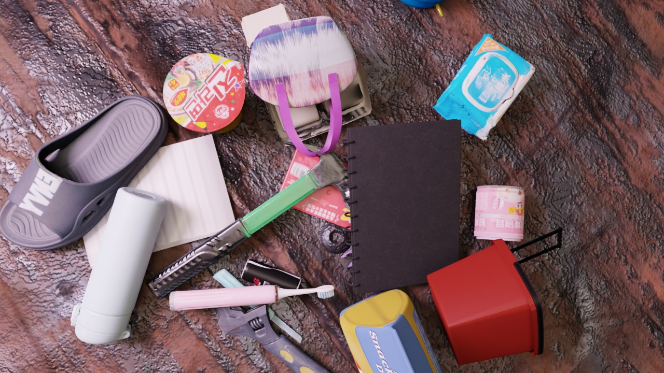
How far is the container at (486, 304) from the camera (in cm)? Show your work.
Edges: (494, 239), (494, 359)
Real span ≈ 15.9 cm
Span in the image = 359 - 239 = 120 px
Focal length ≈ 480 px
Distance from the camera = focal length × real span / span in the image = 480 × 15.9 / 120 = 63.6 cm
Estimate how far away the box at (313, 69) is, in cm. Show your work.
Edges: (277, 5), (326, 132)
Real span ≈ 19.5 cm
Span in the image = √((326 - 277)² + (132 - 5)²) = 136 px
Distance from the camera = focal length × real span / span in the image = 480 × 19.5 / 136 = 68.8 cm
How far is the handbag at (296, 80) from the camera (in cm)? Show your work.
Edges: (309, 17), (309, 156)
Real span ≈ 17.8 cm
Span in the image = 156 - 17 = 139 px
Distance from the camera = focal length × real span / span in the image = 480 × 17.8 / 139 = 61.5 cm
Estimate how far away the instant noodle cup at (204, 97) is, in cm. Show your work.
Edges: (162, 92), (245, 92)
Real span ≈ 11.2 cm
Span in the image = 245 - 162 = 83 px
Distance from the camera = focal length × real span / span in the image = 480 × 11.2 / 83 = 64.8 cm
